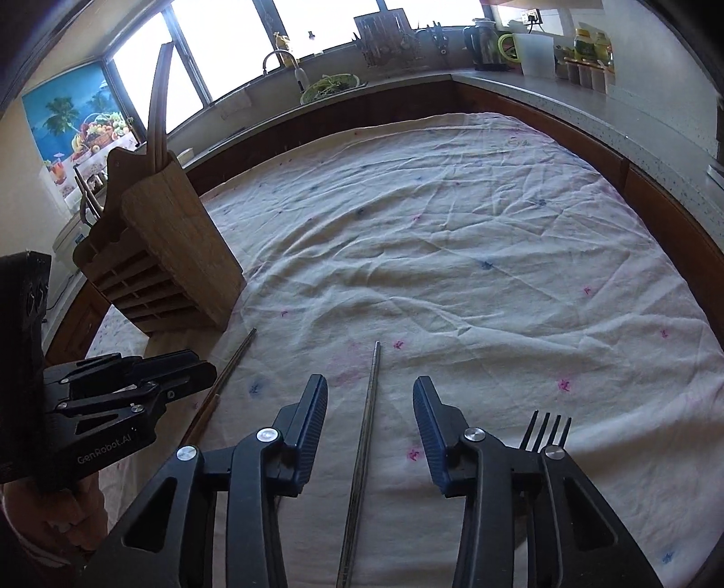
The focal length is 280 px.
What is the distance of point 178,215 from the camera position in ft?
0.537

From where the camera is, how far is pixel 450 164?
0.930 ft

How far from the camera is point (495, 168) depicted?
0.833 feet

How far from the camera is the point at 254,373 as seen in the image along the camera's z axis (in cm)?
17.4

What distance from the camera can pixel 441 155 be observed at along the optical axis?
0.998ft

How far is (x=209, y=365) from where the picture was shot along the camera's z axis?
15.7 centimetres

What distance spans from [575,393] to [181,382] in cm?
21.6

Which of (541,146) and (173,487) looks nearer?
(173,487)

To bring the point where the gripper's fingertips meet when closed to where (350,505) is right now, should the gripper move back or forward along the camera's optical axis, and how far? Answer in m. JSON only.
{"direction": "back", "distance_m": 0.021}

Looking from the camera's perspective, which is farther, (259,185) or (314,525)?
(259,185)

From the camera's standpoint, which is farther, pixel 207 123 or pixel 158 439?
pixel 207 123

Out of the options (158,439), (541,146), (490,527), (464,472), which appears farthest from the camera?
(541,146)

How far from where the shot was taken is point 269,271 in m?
0.241

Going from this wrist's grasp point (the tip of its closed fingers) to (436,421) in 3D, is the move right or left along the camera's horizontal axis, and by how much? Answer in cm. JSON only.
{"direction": "right", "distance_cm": 2.1}

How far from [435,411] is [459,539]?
0.067 meters

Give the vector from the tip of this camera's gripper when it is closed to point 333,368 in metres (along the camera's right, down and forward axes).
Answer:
(-0.022, -0.002, 0.031)

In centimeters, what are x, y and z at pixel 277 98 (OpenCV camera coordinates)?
(-53.7, -125.0, 123.0)

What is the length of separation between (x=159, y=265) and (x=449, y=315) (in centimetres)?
19.7

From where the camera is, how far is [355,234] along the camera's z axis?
0.787 feet

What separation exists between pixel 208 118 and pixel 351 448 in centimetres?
204.7

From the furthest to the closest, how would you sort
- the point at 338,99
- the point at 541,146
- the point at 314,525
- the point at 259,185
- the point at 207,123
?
the point at 207,123 → the point at 338,99 → the point at 259,185 → the point at 541,146 → the point at 314,525

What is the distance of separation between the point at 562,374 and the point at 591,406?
0.024 meters

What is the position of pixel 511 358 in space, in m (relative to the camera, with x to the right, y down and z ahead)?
(0.075, 0.025, 0.131)

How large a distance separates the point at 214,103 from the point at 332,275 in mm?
1997

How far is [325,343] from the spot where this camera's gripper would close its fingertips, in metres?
0.055

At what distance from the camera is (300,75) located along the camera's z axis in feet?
3.482

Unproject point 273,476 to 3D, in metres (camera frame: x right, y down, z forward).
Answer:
(-0.025, 0.043, 0.060)
